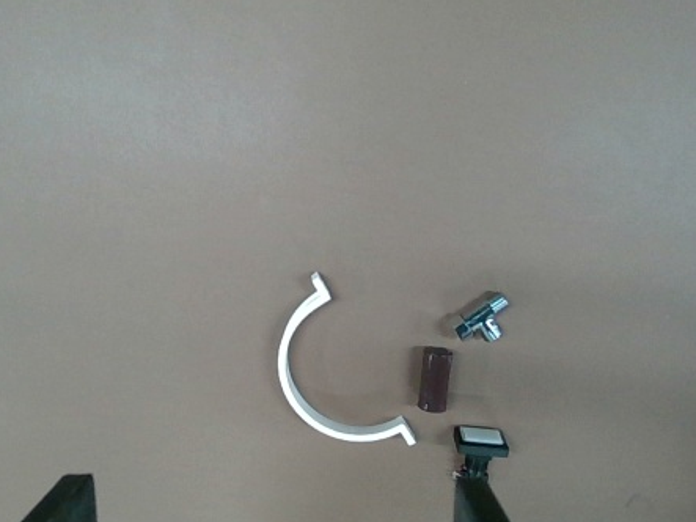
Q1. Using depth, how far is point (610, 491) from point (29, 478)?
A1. Approx. 63.0cm

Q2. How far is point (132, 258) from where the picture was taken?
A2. Approx. 61.2cm

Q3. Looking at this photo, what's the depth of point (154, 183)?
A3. Approx. 60.1cm

